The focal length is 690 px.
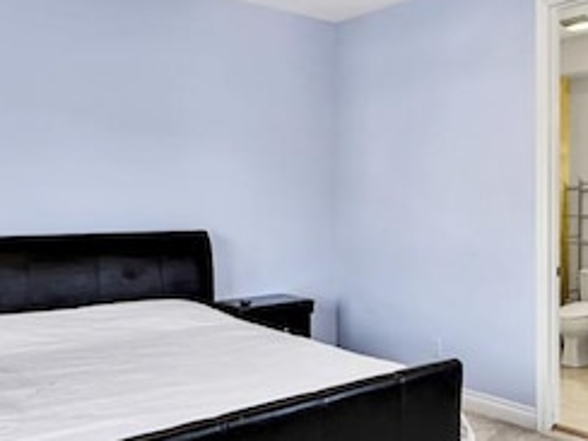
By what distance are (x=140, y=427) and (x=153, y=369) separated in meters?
0.71

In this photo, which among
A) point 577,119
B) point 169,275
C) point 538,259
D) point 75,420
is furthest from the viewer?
point 577,119

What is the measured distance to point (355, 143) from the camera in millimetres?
4967

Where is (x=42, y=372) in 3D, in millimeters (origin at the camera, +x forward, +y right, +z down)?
(3004, -889, 556)

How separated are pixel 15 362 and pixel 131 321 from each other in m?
0.66

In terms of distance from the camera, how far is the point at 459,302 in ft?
13.6

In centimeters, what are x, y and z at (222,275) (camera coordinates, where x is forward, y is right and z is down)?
(479, -40, 34)

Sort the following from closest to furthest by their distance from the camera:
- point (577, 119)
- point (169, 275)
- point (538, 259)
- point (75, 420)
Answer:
point (75, 420) → point (538, 259) → point (169, 275) → point (577, 119)

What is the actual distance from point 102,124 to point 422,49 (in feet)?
6.34

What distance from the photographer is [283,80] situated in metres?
4.95

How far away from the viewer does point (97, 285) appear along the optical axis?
164 inches

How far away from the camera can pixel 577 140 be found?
5.57 m

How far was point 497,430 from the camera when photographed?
3.70m

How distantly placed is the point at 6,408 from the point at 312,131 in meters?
3.01

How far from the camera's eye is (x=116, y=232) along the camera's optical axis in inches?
172

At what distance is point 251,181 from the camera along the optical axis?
4.84 metres

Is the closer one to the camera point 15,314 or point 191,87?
point 15,314

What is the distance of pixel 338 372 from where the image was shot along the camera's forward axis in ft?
8.81

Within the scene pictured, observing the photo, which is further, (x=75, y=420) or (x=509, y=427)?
(x=509, y=427)

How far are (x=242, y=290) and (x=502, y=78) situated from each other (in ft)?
7.32

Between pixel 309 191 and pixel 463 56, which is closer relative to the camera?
pixel 463 56

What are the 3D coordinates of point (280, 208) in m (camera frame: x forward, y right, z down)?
(4.98, -0.05, -0.10)

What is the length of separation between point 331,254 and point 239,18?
177 centimetres
